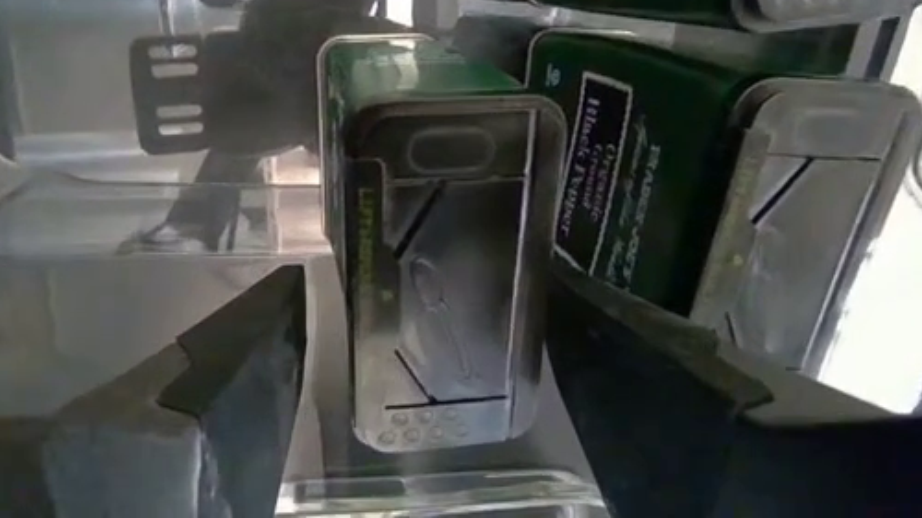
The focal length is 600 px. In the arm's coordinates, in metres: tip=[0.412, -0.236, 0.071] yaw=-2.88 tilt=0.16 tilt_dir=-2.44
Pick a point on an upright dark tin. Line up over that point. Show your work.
Upright dark tin: pixel (441, 260)
Going straight down, the gripper lands at: (430, 291)
Offset right in the image ≈ -0.004 m
Offset up in the image ≈ 0.013 m
Image right, in the arm's axes = (cos(yaw), sin(yaw)) = (cos(-2.88), sin(-2.88)) = (-0.966, -0.259)
Image up, in the arm's axes = (-sin(yaw), cos(yaw)) = (0.259, -0.966)
Move = offset right · image right + offset up · image up = -0.004 · (-0.966, -0.259) + 0.013 · (0.259, -0.966) = (0.007, -0.012) m
Target = tip + move = (0.412, -0.236) + (0.007, -0.012) = (0.419, -0.248) m
Distance to move = √(0.007² + (-0.012)²) = 0.014 m
Already lined up (within 0.02 m)? 0.014 < 0.02, so yes
